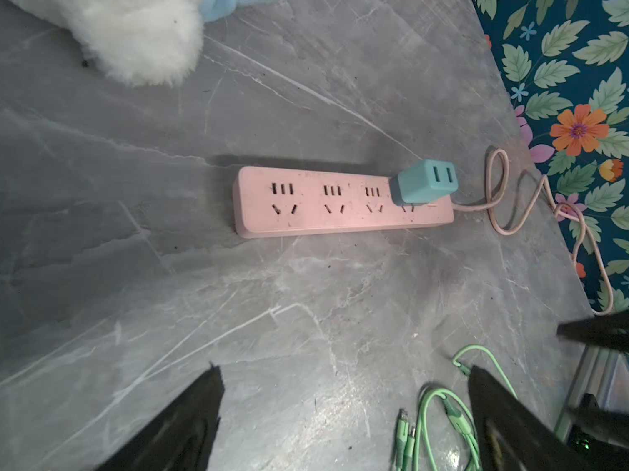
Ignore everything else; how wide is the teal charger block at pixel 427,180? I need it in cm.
~5.1 cm.
